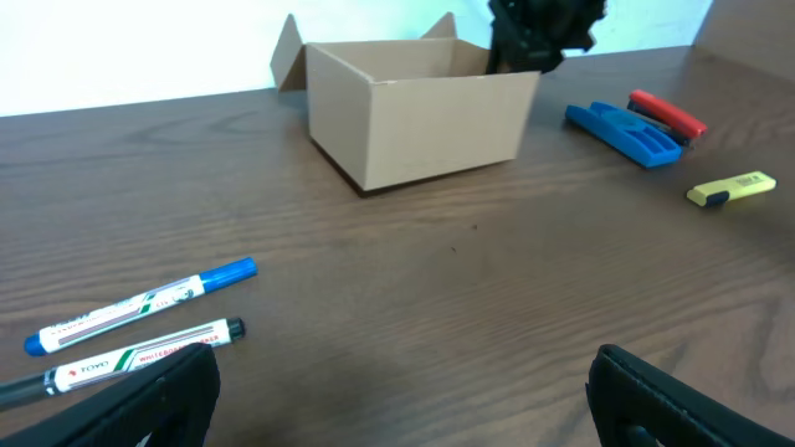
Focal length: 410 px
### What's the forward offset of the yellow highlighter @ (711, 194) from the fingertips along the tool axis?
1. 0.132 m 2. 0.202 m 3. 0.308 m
3.

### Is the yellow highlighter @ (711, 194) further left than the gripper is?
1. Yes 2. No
2.

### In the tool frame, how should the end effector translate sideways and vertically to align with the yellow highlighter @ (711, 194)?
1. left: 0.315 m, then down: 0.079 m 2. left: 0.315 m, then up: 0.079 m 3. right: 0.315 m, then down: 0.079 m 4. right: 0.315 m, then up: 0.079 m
3.

